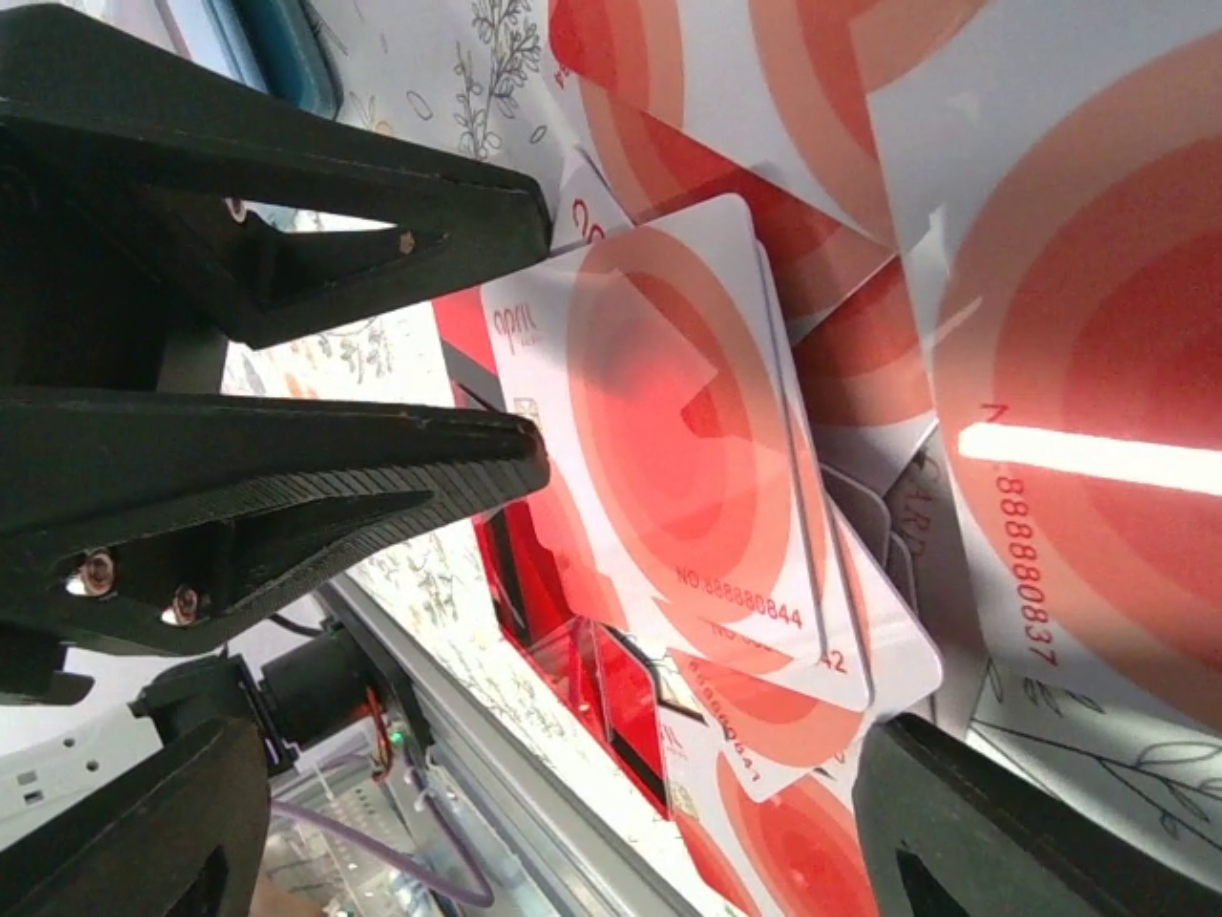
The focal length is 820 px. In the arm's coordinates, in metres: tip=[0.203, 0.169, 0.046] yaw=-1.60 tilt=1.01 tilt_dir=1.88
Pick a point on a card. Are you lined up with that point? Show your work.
Card: at (1142, 352)
Where the gripper would land if it went straight down: (778, 630)
Gap right in the image ≈ 0.021 m
Gap up in the image ≈ 0.054 m
Image right, in the arm's axes = (cos(yaw), sin(yaw)) = (cos(-1.60), sin(-1.60)) = (-0.029, -1.000)
Image up, in the arm's axes = (-sin(yaw), cos(yaw)) = (1.000, -0.029)
Move = gap right × image right + gap up × image up = 0.021 × (-0.029, -1.000) + 0.054 × (1.000, -0.029) = (0.053, -0.023) m
New position = tip + move = (0.203, 0.169) + (0.053, -0.023) = (0.256, 0.146) m
Distance to move = √(0.053² + (-0.023)²) = 0.058 m
Lined up (within 0.02 m)? 0.058 ≥ 0.02, so no
